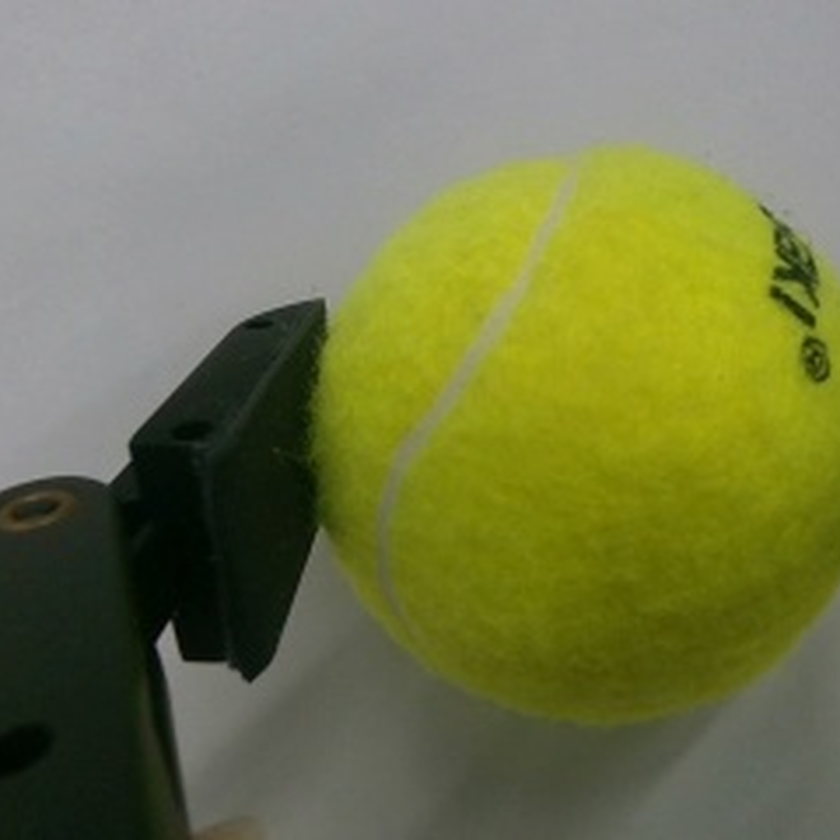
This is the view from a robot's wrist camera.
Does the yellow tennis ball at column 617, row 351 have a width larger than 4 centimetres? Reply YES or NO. YES.
